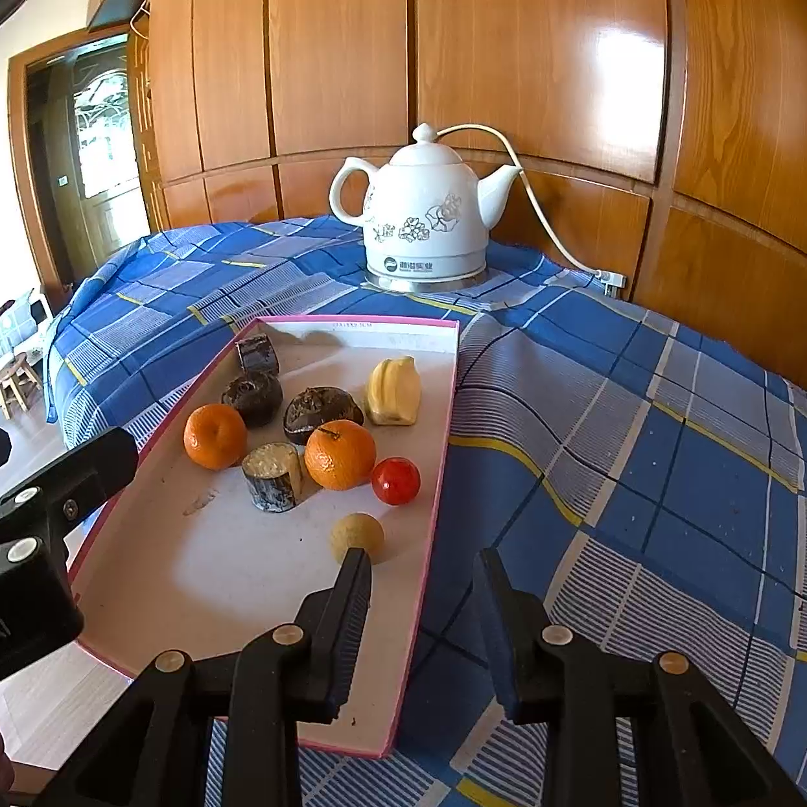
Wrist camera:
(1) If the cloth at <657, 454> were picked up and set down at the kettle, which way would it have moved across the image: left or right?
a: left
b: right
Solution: a
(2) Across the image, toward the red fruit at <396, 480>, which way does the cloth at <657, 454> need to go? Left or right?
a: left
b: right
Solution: a
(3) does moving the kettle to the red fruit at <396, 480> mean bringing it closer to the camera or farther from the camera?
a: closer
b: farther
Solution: a
